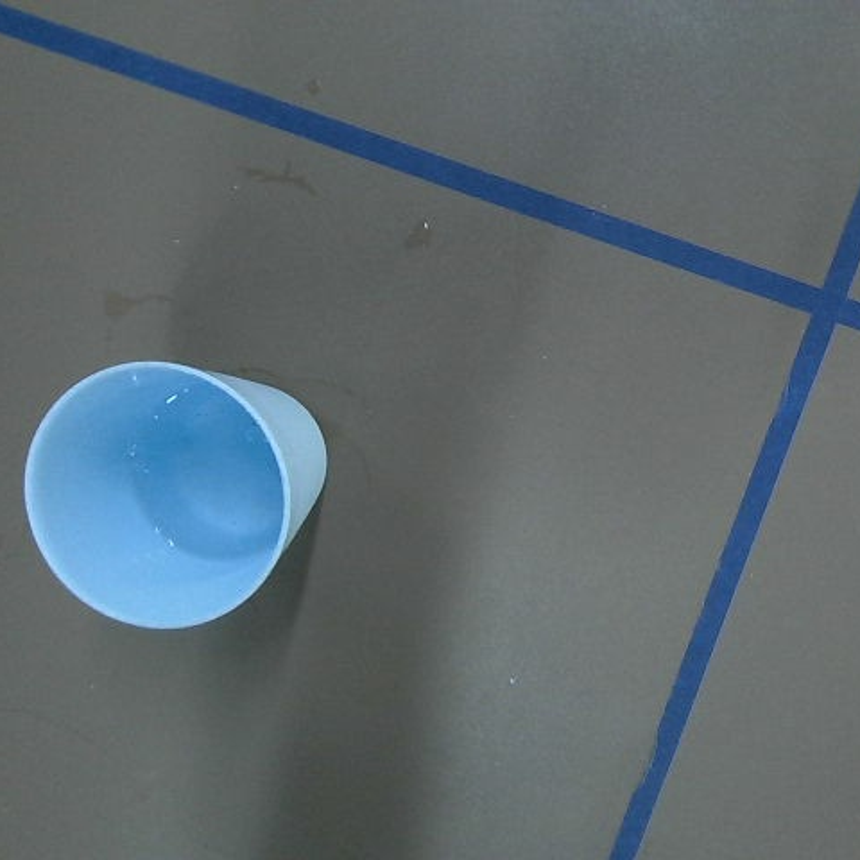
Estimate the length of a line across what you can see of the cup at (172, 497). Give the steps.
Actual size: about 7.9 cm
Edges: (28, 462), (297, 529)
Apparent size = sqrt((297 - 28)^2 + (529 - 462)^2) = 277 px
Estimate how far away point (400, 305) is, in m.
0.311
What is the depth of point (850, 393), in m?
0.315
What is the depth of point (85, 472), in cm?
26.0
